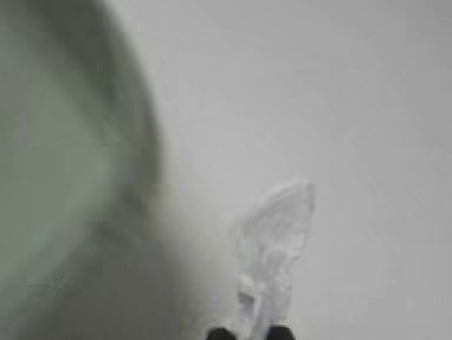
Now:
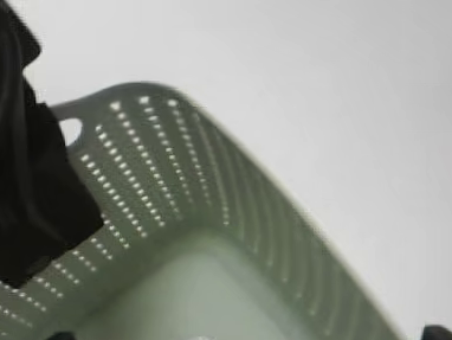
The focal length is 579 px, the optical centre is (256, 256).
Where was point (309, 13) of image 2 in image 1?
out of view
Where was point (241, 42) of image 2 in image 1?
out of view
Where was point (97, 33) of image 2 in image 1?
out of view
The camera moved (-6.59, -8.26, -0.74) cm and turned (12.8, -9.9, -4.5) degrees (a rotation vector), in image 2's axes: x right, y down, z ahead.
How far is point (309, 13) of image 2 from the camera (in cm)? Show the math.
In image 1: out of view, so can't triangulate
Depth by eye ≈ 42.1 cm
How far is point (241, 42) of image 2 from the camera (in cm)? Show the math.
In image 1: out of view, so can't triangulate
Depth by eye ≈ 42.0 cm
